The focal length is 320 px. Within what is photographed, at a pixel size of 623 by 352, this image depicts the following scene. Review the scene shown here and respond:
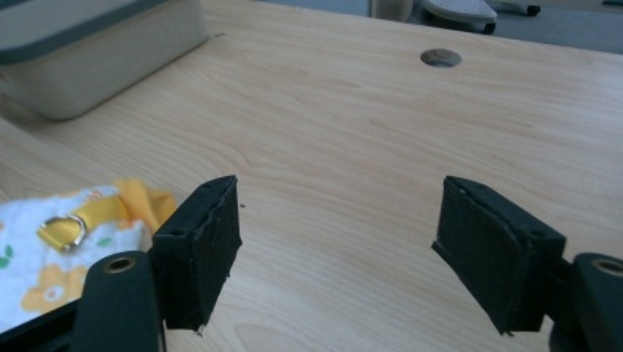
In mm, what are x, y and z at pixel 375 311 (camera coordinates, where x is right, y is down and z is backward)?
(40, 83, -194)

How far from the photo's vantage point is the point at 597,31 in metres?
1.454

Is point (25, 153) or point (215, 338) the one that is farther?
point (25, 153)

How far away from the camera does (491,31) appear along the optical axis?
1.534m

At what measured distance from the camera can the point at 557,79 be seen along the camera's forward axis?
34.3 centimetres

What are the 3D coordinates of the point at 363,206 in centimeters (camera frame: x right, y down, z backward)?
(4.2, 2.3, -24.9)

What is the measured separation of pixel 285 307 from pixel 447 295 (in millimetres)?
101

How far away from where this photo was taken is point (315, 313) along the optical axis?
196mm

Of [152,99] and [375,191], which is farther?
[152,99]

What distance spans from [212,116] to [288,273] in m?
0.206

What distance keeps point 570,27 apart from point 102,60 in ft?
6.403

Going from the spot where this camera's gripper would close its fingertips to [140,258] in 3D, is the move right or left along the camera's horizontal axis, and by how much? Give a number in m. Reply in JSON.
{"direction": "left", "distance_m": 0.045}

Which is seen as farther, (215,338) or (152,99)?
(152,99)

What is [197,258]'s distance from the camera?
2.76 inches

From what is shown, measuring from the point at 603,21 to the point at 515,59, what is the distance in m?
1.729

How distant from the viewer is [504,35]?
1.501 metres

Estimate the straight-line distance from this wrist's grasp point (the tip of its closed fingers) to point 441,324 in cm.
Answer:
12.7

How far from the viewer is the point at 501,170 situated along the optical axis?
0.262 metres

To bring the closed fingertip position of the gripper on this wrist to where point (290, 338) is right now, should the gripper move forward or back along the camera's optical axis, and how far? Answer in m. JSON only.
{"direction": "forward", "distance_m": 0.076}

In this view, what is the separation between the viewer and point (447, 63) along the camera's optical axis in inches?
15.03

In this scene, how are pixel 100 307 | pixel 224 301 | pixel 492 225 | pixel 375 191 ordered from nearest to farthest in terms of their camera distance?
pixel 100 307 < pixel 492 225 < pixel 224 301 < pixel 375 191

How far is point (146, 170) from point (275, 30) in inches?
12.12

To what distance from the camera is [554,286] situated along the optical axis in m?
0.068

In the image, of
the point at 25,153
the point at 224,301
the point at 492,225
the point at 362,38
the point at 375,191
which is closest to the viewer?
the point at 492,225

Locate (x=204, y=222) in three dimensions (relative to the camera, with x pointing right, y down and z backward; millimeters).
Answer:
(-25, 11, -76)

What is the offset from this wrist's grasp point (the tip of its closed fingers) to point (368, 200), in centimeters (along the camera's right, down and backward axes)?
(3.7, 1.0, -14.0)

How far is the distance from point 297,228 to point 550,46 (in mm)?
397
